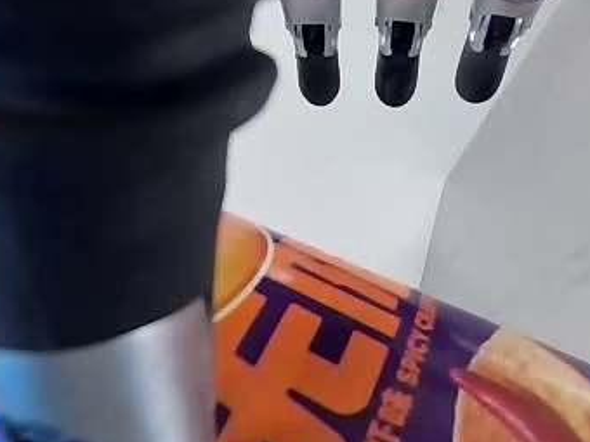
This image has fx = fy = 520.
Relative to the camera, the surface at (129, 323) sits at a depth of 5.7 cm.
Comparing how far the surface at (252, 299) and the surface at (191, 396) are from the camera, the nearer is the surface at (191, 396).
By my estimate, the surface at (285, 241) is 10.1 cm from the camera.
The surface at (325, 319) lies at roughly 9.0 cm from the camera.
The distance between the lens and the surface at (304, 146) is 65.8 cm.
Looking through the camera, the surface at (455, 368) is about 8.6 cm away.
The actual distance between the surface at (304, 146) and the surface at (252, 299) is close to 57.7 cm.
Between the surface at (325, 319) and the surface at (455, 368), the distance is 2.3 cm.
